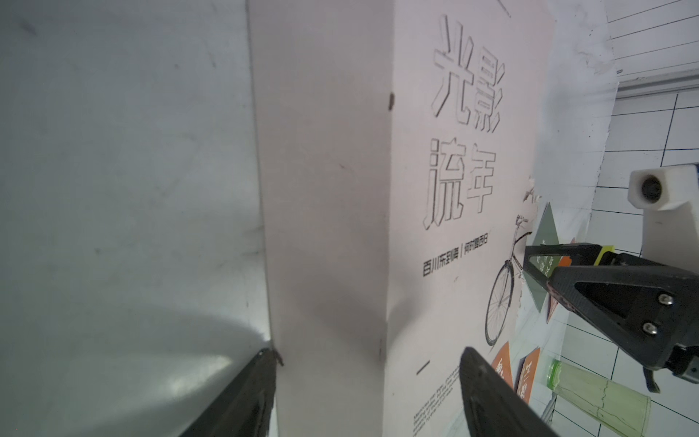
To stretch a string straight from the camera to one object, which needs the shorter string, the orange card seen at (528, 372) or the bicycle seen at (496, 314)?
the bicycle

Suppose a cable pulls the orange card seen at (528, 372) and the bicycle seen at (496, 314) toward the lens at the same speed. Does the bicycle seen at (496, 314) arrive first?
yes

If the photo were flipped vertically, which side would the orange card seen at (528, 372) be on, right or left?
right

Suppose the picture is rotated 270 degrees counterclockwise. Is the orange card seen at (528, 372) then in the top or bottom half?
bottom

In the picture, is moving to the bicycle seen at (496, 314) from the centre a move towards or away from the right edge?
towards

